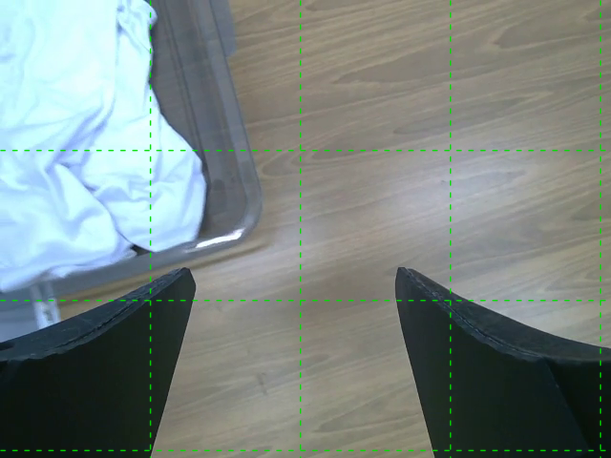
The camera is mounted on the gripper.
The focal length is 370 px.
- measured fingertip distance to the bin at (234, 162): 21.0 centimetres.
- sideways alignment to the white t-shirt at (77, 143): 23.5 centimetres left.
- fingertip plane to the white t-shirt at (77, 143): 23.6 centimetres.
